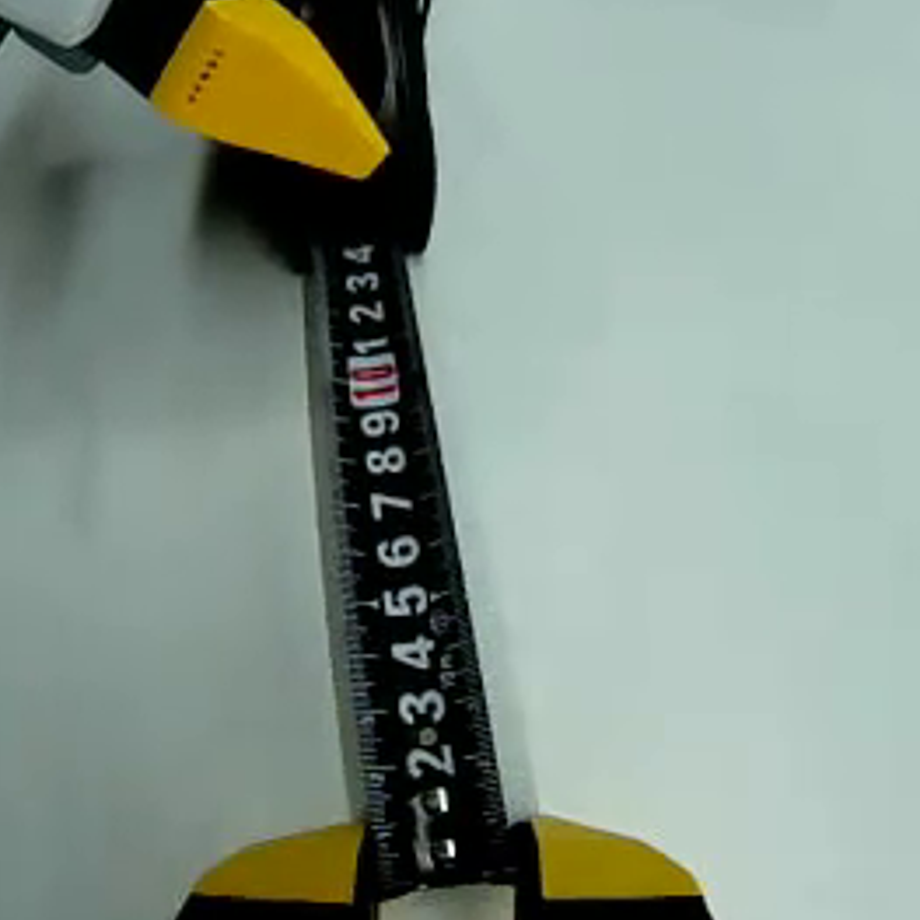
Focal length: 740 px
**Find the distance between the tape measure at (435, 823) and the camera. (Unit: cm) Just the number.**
10.5

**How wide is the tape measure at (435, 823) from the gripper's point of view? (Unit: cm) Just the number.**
2.2

